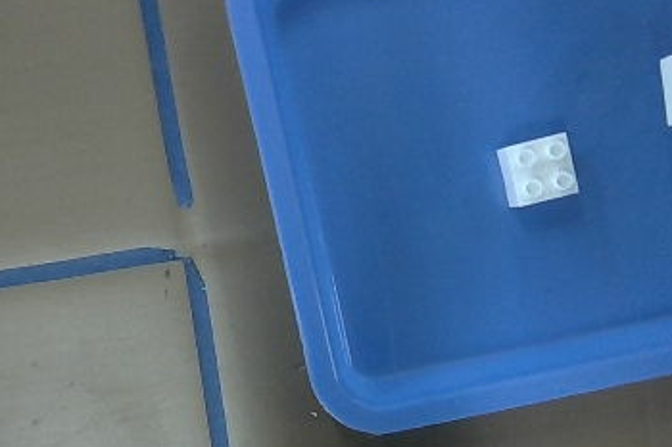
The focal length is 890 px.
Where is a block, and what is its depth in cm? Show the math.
Location: (536, 169)
Opposite edges: (504, 178), (573, 162)
Size in pixels = sqrt((573 - 504)^2 + (178 - 162)^2) = 71 px
Real size: about 3.6 cm
Distance = focal length * real size / size in pixels = 890 * 3.6 / 71 = 45.1 cm
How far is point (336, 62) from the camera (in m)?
0.479
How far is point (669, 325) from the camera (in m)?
0.483
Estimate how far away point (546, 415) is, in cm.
49.2
